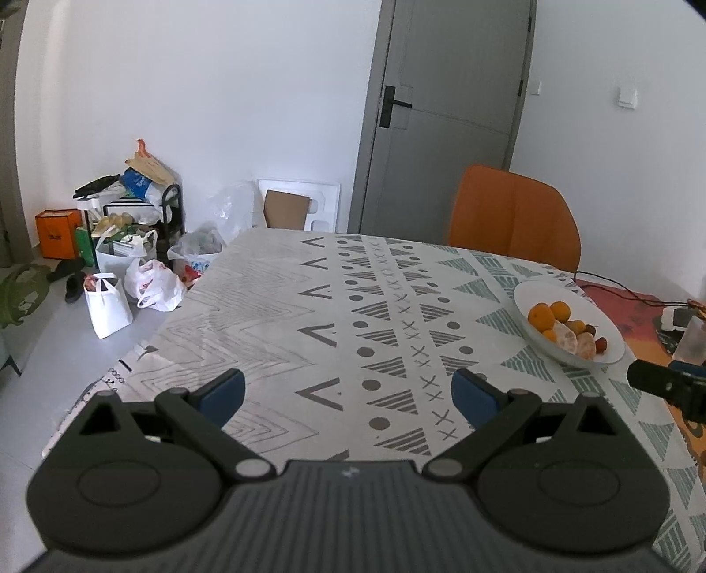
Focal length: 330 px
Which has the larger depth value, point x=503, y=83 or point x=312, y=345?
point x=503, y=83
At what distance from the camera does point x=547, y=82 appear? Use centimeters.
121 cm
More than 60 cm between the camera and point x=278, y=81? Answer yes or no.
yes
How far does point x=313, y=104 lie from the point of view of this shot? Use centimeters.
150 cm
Give the 3D distance separating point x=547, y=82 and point x=503, y=83. Use centimeters.
28 cm
